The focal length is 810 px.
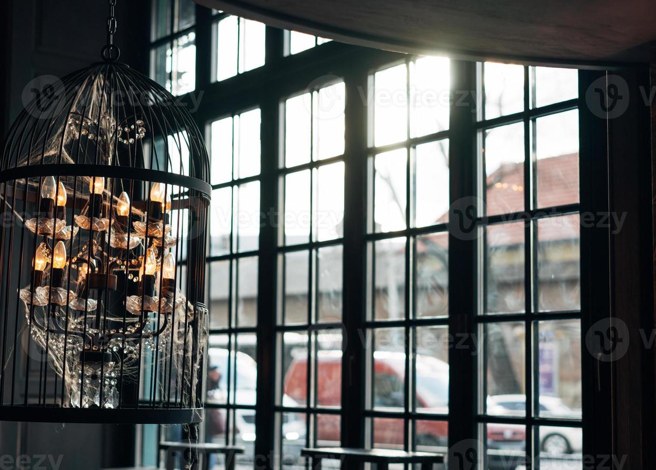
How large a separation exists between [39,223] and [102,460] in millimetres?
3922

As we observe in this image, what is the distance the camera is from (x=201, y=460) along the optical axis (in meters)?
5.03

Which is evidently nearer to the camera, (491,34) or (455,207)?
(491,34)

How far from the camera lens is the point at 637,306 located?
2332mm

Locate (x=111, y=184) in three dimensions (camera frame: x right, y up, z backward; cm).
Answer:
(-75, 17, -281)

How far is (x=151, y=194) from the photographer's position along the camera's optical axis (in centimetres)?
240

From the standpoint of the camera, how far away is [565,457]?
339cm

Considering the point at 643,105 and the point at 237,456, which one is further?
the point at 237,456

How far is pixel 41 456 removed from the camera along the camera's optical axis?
5486mm

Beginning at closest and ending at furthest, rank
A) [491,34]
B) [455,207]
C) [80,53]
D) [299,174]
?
[491,34] < [455,207] < [299,174] < [80,53]

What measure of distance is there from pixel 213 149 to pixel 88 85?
263cm

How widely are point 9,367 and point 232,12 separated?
4.15 metres

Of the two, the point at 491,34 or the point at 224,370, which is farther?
the point at 224,370

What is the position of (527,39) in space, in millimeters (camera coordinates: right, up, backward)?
(575, 562, -2323)

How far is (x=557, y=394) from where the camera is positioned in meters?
3.59

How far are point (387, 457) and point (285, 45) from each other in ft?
8.81

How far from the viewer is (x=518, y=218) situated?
353cm

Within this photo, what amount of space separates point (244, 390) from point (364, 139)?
5.77 ft

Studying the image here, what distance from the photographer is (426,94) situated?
160 inches

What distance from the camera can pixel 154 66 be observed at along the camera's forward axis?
6.19 metres

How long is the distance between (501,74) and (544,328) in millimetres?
1186

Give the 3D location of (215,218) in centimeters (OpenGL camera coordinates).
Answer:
(-75, 11, -539)

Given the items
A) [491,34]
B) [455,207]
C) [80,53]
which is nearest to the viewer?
[491,34]
